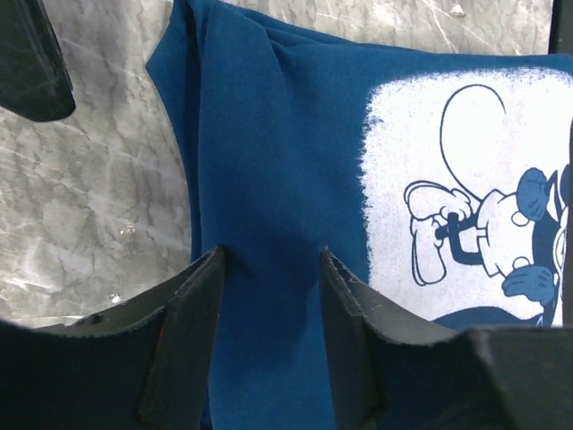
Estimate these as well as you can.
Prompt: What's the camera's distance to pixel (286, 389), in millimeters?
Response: The depth is 162 millimeters.

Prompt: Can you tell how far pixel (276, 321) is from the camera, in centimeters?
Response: It's roughly 15.7 centimeters from the lens.

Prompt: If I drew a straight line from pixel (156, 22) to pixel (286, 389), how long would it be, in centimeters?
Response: Somewhere around 18.0 centimeters.

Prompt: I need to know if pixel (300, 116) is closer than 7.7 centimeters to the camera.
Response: no

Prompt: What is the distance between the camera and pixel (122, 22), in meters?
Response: Somewhere near 0.156 meters.

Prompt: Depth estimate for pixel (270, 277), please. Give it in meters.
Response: The depth is 0.154 meters.

